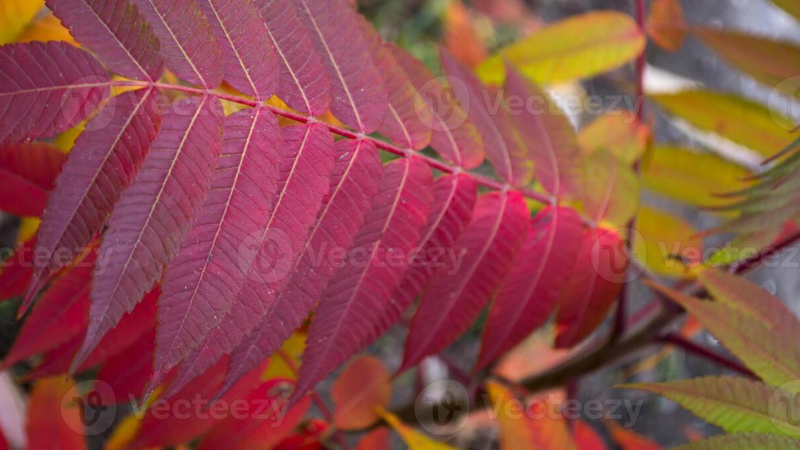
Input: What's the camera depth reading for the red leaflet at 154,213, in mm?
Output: 309 millimetres
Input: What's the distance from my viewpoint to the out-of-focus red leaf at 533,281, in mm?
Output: 401 millimetres
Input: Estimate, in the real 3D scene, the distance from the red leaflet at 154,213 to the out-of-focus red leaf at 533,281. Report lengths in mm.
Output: 162 millimetres
